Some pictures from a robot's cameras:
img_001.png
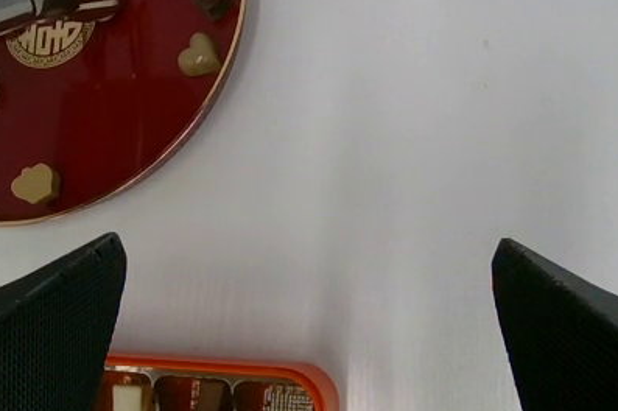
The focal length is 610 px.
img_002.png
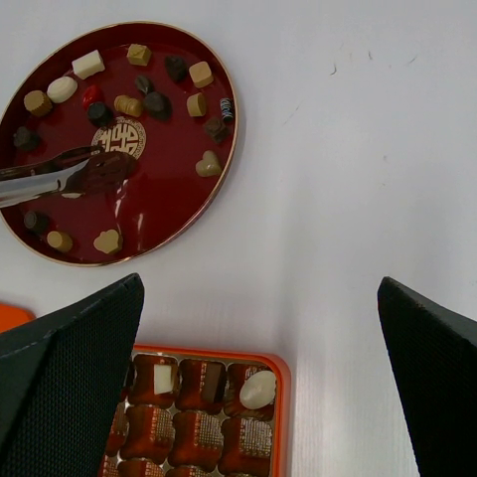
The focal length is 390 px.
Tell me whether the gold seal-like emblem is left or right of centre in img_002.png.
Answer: Left.
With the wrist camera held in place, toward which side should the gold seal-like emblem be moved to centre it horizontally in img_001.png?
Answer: Right.
